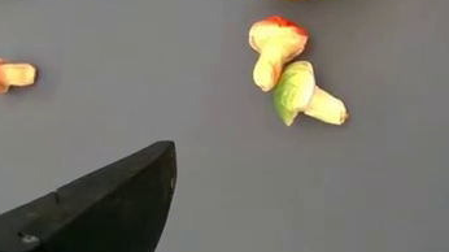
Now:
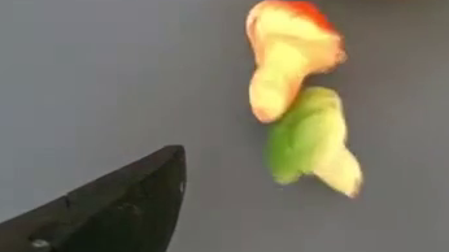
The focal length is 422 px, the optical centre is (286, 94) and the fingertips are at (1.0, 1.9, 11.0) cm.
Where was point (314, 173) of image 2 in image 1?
[307, 114]
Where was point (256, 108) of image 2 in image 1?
[259, 84]
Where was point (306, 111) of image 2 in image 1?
[286, 76]
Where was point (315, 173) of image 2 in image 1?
[307, 114]
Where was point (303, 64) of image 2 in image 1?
[280, 51]
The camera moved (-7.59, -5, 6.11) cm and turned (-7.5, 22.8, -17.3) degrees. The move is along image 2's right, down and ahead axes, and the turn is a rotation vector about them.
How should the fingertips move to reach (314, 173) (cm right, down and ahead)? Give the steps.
Same point in image 1: (307, 114)
Lens distortion: small
With the camera's turn undone = (307, 114) rotated by (7.5, -22.8, 17.3) degrees = (136, 37)
Parallax in x = 136 - 314 = -178 px
Pixels from centre = 136 - 286 = -150 px
Depth = (focal length * move right - pixels from centre * move ahead) / parallax = (422 * (-7.59) - (-150) * 6.11) / (-178) = (-3202.98 - (-916.5)) / (-178) = -2286.48 / (-178) = 12.8 cm
Right of the camera = (x - centre x) * depth / focal length = (314 - 286) * 12.8 / 422 = 0.8 cm
Down from the camera = (y - centre y) * depth / focal length = (173 - 94) * 12.8 / 422 = 2.4 cm
Offset = (right, down, depth) - fingertips = (0.8, 2.4, 12.8) - (1.0, 1.9, 11.0) = (-0.2, 0.5, 1.8) cm
Between the fingers? no
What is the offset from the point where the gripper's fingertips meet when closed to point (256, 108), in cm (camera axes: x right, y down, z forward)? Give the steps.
Same point in image 1: (259, 84)
Lens distortion: small
With the camera's turn undone = (259, 84) rotated by (7.5, -22.8, 17.3) degrees = (91, -12)
Parallax in x = 91 - 256 = -165 px
Pixels from centre = 91 - 286 = -195 px
Depth = (focal length * move right - pixels from centre * move ahead) / parallax = (422 * (-7.59) - (-195) * 6.11) / (-165) = (-3202.98 - (-1191.45)) / (-165) = -2011.53 / (-165) = 12.2 cm
Right of the camera = (x - centre x) * depth / focal length = (256 - 286) * 12.2 / 422 = -0.9 cm
Down from the camera = (y - centre y) * depth / focal length = (108 - 94) * 12.2 / 422 = 0.4 cm
Offset = (right, down, depth) - fingertips = (-0.9, 0.4, 12.2) - (1.0, 1.9, 11.0) = (-1.9, -1.5, 1.2) cm
Between the fingers? no
